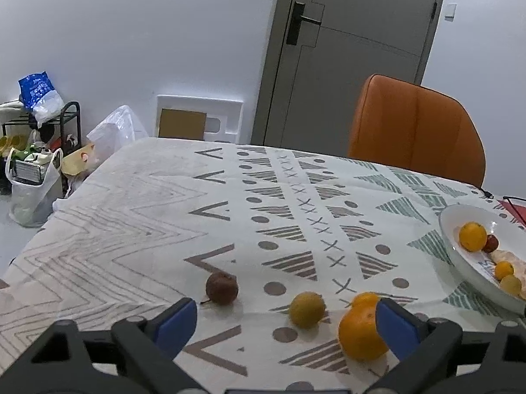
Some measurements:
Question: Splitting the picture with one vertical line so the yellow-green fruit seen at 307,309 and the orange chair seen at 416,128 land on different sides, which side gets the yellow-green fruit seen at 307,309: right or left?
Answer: left

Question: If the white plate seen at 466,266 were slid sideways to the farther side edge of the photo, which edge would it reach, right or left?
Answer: left

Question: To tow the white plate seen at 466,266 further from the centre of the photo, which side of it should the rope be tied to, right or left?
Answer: right

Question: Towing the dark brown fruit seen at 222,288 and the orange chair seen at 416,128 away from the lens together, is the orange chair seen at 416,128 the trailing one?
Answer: no

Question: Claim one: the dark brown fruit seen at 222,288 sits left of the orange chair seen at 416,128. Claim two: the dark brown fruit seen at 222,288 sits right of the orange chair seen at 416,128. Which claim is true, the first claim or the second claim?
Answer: the first claim

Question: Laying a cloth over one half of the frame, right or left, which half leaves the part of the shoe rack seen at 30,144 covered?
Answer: left

